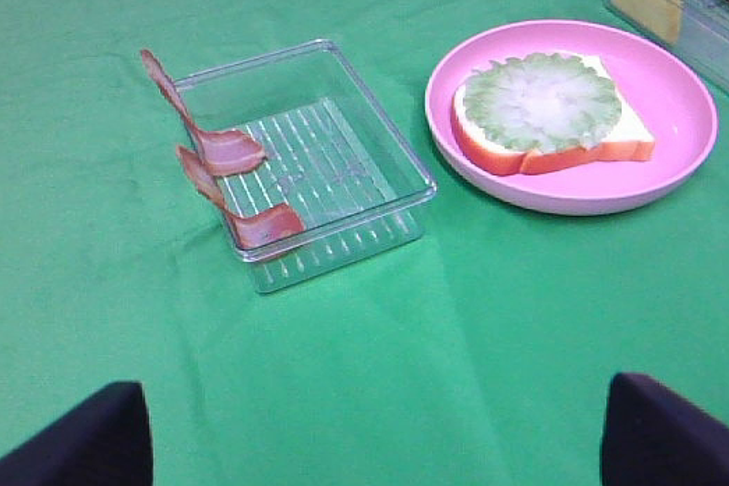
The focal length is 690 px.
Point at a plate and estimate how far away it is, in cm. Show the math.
Location: (672, 100)
Edge pixels: (427, 116), (717, 116)
Span in pixels = 717 - 427 = 290 px
True span ≈ 20.8 cm
Depth = focal length · true span / span in pixels = 690 · 20.8 / 290 = 49.5 cm
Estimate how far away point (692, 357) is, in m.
0.406
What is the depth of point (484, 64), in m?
0.571
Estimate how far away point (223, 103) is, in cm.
54.4
